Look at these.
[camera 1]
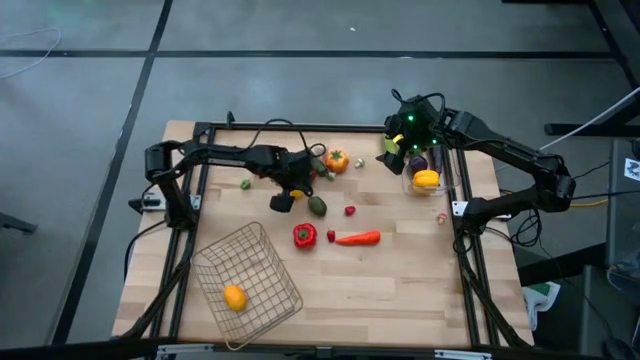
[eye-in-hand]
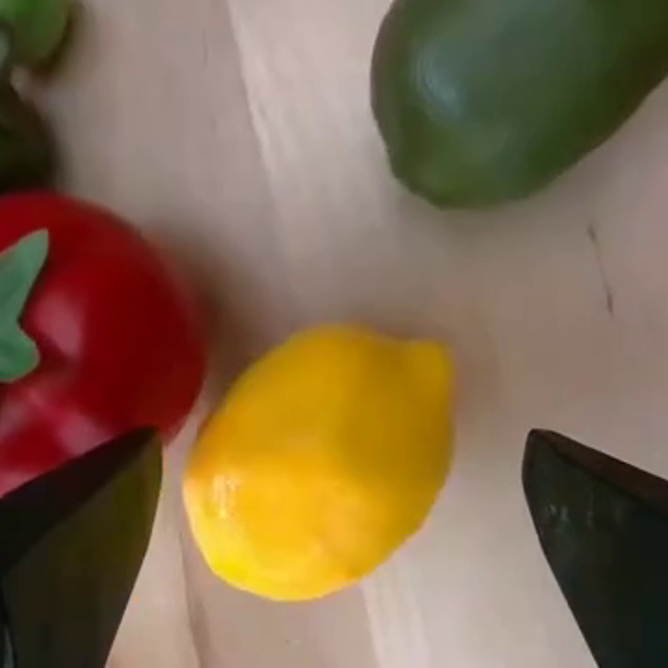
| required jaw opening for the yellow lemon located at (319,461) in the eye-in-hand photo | 54 mm |
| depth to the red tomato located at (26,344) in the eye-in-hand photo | 110 mm |
